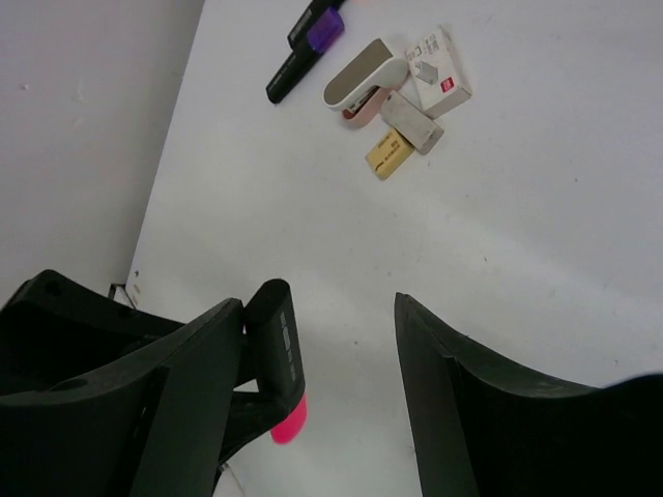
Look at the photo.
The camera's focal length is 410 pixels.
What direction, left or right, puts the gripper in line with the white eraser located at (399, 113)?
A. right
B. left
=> A
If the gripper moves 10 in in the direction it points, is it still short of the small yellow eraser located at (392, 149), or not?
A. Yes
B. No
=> B
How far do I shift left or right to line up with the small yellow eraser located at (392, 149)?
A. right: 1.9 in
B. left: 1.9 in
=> A
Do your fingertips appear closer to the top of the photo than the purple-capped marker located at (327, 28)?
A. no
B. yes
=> A
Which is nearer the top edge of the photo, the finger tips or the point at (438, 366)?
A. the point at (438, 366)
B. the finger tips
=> B
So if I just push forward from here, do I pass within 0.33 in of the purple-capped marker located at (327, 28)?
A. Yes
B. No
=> B
